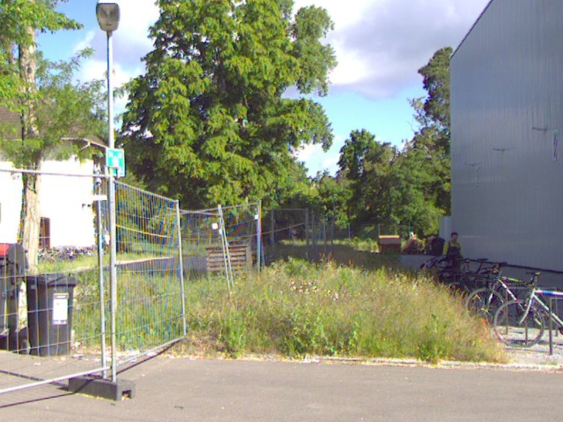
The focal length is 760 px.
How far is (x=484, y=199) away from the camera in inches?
1838

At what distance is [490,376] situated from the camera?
8652 millimetres

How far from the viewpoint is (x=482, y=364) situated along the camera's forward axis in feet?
31.0

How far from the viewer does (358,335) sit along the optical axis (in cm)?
1031

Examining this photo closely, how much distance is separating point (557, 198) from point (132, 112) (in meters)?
29.1

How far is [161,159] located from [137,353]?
38.5 metres

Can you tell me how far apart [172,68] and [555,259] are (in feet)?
83.6

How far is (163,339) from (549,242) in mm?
27084

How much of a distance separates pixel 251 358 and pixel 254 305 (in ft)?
4.82

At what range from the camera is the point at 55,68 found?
65.2 ft

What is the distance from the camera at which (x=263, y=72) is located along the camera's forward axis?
4674cm

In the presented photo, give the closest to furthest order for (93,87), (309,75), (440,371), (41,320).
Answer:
(440,371) < (41,320) < (93,87) < (309,75)

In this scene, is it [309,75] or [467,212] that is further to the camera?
[309,75]

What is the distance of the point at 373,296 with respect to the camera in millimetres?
11461

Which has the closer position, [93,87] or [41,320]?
[41,320]

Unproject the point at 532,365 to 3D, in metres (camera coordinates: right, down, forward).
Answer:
(2.85, 1.74, 9.59)

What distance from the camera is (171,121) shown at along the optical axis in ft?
154

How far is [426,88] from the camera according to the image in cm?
7646

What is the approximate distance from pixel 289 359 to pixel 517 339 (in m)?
4.01

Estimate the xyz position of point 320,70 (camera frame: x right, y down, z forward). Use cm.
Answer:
(294, -1153, 6690)

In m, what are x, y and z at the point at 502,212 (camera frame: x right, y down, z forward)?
(11.15, 0.08, 42.47)

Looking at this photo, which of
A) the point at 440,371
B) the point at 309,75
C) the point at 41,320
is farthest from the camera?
the point at 309,75

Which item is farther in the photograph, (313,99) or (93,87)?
(313,99)
